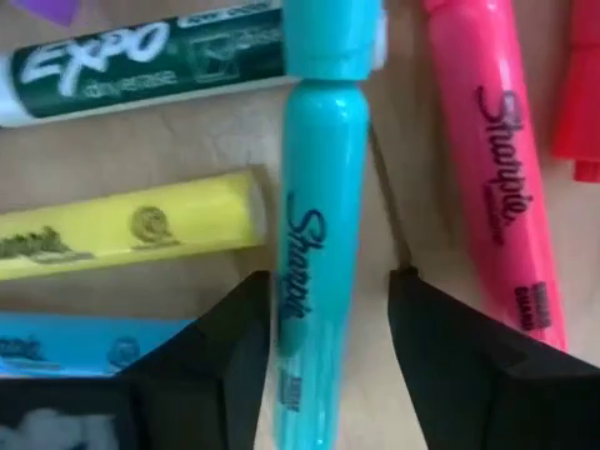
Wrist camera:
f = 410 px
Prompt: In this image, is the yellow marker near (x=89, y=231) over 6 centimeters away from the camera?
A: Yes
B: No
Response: A

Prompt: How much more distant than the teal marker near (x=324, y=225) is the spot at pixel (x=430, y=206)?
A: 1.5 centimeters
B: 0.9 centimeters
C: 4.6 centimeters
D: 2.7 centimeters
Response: D

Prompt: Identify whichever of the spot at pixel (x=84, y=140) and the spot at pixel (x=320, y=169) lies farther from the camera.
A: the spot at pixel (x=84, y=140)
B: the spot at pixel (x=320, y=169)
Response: A

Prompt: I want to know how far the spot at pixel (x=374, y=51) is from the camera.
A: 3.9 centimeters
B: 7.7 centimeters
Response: B

